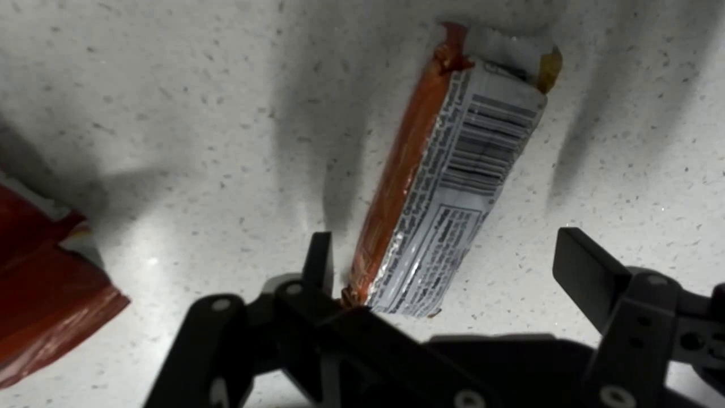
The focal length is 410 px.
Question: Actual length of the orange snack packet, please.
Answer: 4.3 in.

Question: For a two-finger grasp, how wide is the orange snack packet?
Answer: 1.6 in.

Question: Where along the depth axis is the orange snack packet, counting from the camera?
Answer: 5.4 in.

